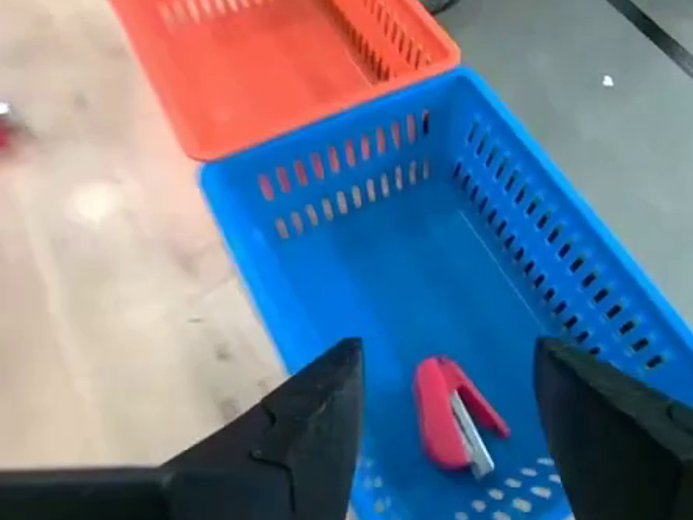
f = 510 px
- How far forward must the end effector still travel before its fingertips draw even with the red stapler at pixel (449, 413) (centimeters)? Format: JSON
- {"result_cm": 5.2}
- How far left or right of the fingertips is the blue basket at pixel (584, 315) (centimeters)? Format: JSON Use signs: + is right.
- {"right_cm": 5.5}
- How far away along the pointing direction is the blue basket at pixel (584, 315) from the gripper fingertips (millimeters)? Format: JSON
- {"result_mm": 76}
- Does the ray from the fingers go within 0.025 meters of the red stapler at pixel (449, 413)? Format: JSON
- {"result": false}
